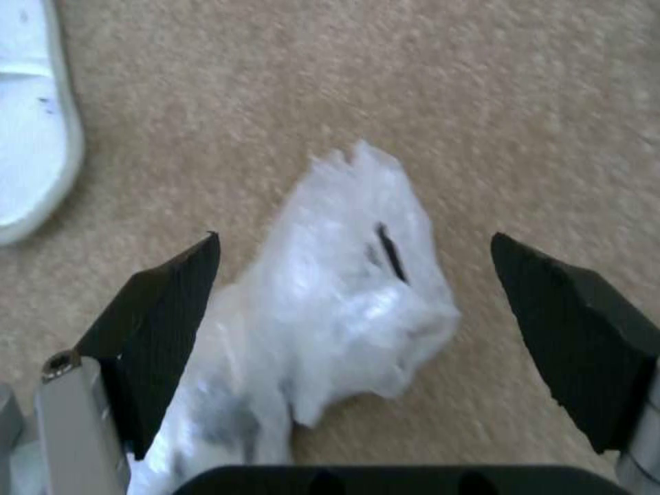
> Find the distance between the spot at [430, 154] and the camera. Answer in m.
0.178
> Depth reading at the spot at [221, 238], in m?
0.187
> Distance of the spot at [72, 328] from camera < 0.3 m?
Yep
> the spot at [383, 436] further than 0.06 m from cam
Yep
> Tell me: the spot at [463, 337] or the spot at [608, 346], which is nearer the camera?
spot at [608, 346]
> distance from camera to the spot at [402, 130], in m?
0.186
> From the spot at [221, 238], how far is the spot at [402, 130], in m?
0.111
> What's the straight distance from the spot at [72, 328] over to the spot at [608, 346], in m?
0.240
